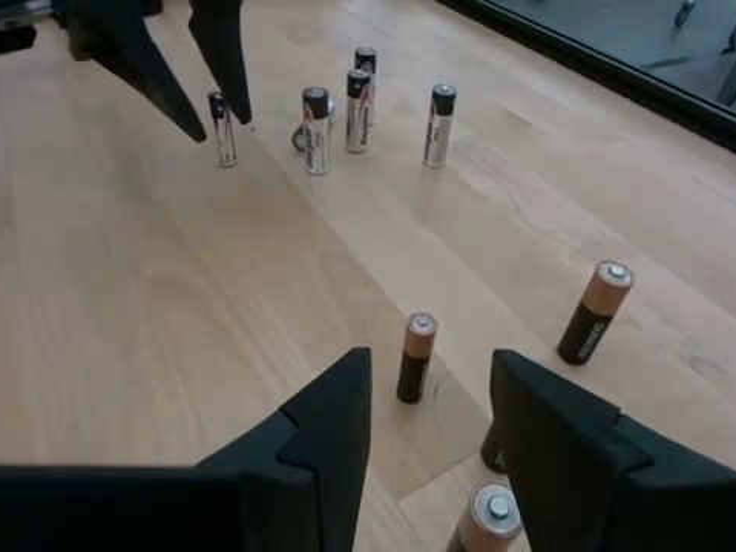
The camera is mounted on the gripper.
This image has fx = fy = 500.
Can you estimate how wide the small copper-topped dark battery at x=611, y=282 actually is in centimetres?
1.3

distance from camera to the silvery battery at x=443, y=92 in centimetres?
27.6

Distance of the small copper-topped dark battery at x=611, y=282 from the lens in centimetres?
17.4

